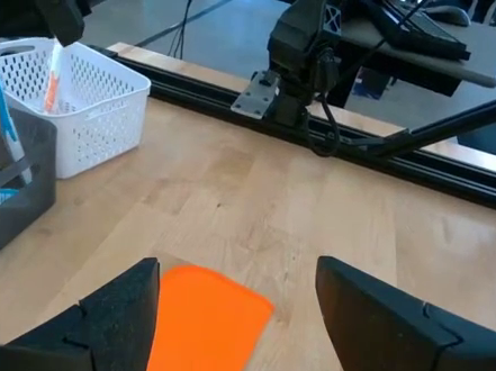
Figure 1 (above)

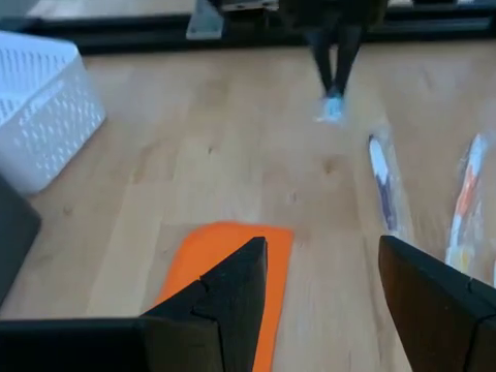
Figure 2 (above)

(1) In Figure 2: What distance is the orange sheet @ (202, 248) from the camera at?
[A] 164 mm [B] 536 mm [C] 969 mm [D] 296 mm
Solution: D
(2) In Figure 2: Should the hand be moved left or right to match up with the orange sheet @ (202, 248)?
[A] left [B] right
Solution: A
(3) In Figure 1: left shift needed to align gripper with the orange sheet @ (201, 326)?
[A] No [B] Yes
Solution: B
